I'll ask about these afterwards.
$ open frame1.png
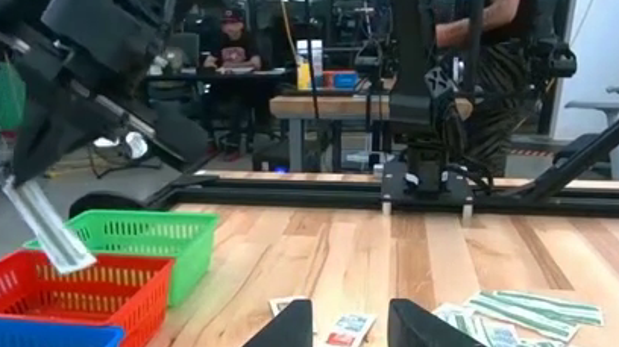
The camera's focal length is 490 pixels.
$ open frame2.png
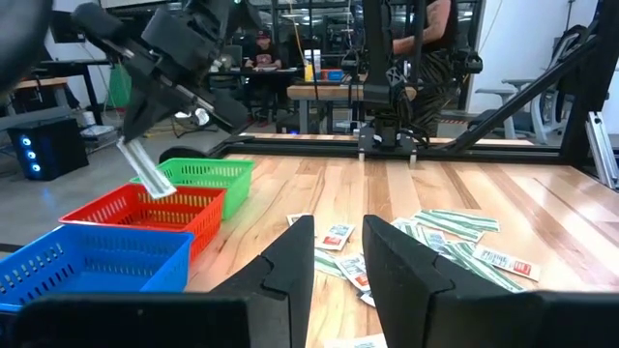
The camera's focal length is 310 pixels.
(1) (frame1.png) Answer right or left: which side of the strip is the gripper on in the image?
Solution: Right.
